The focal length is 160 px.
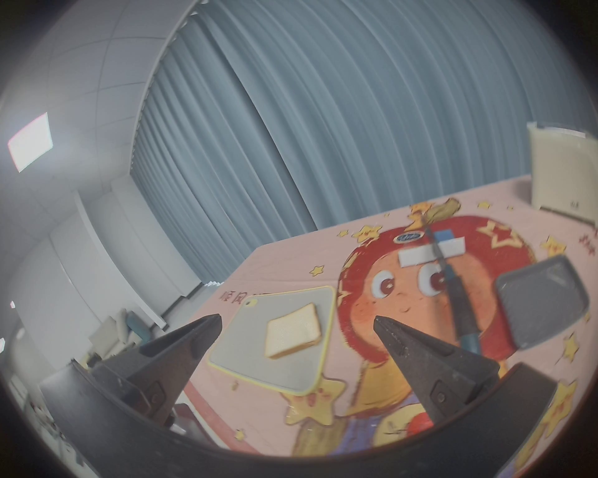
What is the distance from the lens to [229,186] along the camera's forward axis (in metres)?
1.332

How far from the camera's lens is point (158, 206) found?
2.190 meters

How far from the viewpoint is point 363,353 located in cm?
17.1

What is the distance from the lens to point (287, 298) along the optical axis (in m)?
0.342

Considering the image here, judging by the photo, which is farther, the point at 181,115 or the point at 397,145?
the point at 181,115

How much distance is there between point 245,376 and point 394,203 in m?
1.037

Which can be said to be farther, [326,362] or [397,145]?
[397,145]

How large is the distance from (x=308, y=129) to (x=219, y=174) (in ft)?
2.929

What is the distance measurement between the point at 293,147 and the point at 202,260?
2336mm

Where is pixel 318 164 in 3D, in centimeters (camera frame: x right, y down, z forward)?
(12.3, -45.0, 92.4)

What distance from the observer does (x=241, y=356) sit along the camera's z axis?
0.245 metres

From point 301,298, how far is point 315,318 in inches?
2.97

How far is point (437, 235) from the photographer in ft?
0.864

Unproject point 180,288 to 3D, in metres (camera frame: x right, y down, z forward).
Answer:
(-2.391, 1.006, 2.748)

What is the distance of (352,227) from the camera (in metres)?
0.479

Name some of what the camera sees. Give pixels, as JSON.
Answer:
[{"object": "cream toaster", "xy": [560, 177]}, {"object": "grey plate", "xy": [540, 300]}, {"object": "knife", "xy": [457, 293]}]

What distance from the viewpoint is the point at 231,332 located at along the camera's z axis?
316mm

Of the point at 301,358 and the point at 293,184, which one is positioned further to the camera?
the point at 293,184
